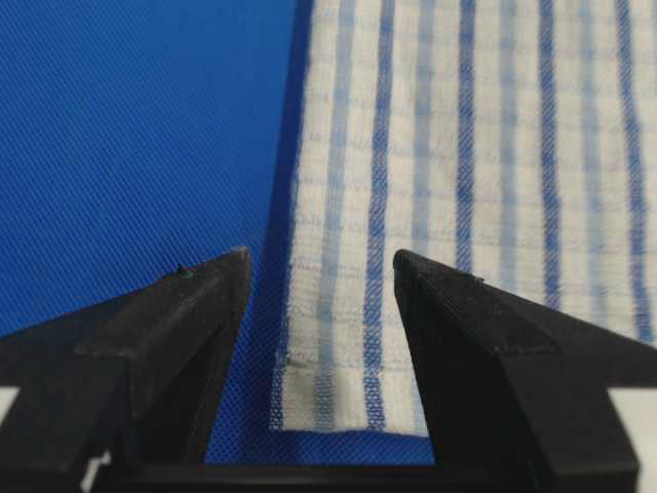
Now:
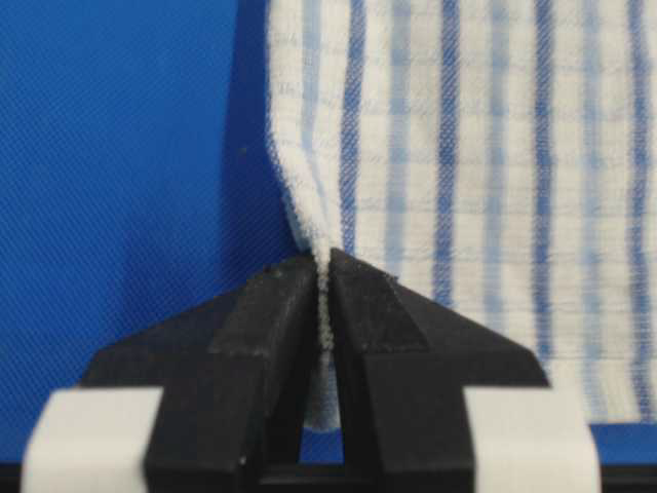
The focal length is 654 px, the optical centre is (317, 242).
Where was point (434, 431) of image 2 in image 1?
on the gripper
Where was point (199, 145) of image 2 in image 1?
[248, 177]
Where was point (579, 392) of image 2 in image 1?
hidden
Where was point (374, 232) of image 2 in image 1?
hidden
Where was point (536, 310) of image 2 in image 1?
hidden
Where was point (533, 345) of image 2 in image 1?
hidden
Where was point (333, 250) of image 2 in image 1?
moved
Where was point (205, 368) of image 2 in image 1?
on the gripper
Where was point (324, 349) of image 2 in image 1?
moved
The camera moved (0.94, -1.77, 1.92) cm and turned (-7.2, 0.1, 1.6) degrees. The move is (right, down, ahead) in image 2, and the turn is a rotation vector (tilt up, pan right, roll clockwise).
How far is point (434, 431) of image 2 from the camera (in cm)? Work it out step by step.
Match in image 1: it moves with the camera, so can't triangulate
Depth: about 7.2 cm
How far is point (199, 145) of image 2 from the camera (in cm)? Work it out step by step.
Match in image 1: (248, 177)
Lens distortion: small
Corrected for the turn = (248, 177) rotated by (7.2, -0.1, -1.6) degrees = (242, 95)
Parallax in y = 95 - 145 = -50 px
Pixels from centre = 95 - 242 = -147 px
Depth = (focal length * move down - pixels from centre * move ahead) / parallax = (654 * (-1.77) - (-147) * 1.92) / (-50) = (-1157.58 - (-282.24)) / (-50) = -875.34 / (-50) = 17.5 cm
